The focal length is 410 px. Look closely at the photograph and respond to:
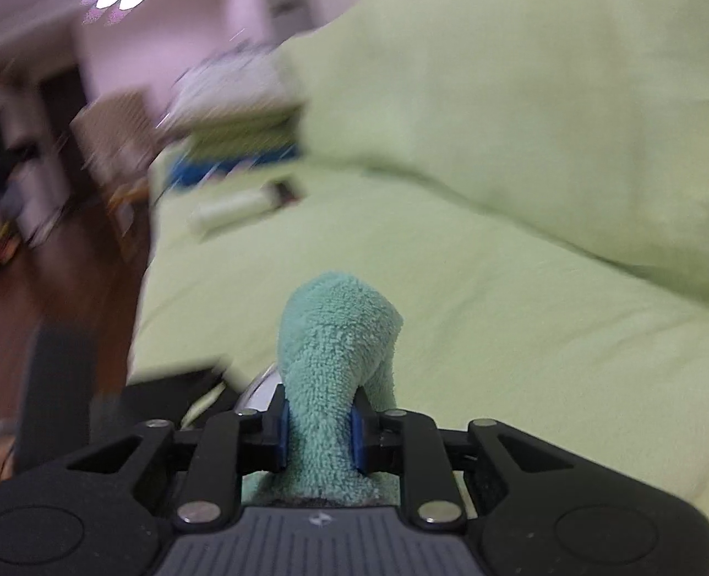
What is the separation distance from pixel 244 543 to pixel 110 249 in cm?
333.5

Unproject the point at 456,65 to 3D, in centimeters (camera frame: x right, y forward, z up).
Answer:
(16.6, 56.4, 34.5)

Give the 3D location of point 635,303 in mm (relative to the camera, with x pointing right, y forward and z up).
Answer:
(292, 353, -15)

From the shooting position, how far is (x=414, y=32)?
0.632m

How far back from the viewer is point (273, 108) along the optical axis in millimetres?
1257

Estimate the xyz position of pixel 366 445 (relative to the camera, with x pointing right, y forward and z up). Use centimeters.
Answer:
(0.3, 8.8, -3.5)

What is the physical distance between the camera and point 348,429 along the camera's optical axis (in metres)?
0.099

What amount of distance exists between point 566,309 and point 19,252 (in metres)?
5.062

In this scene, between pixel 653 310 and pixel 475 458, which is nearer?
pixel 475 458

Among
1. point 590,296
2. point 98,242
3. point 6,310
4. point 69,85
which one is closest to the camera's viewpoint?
point 590,296

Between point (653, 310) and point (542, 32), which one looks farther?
point (542, 32)

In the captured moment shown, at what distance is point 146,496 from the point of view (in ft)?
0.200

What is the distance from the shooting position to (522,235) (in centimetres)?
52.3

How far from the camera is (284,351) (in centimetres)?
11.6

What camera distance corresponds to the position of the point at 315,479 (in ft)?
0.289

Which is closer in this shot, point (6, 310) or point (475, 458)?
point (475, 458)

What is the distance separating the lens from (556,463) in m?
0.070

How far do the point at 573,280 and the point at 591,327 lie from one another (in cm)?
8.9

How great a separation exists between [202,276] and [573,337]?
517 mm

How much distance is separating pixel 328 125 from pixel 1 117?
476.2cm

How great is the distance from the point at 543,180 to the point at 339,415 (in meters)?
0.488

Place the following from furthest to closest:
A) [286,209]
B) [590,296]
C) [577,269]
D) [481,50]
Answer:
[286,209]
[481,50]
[577,269]
[590,296]

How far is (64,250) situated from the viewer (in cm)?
306.9
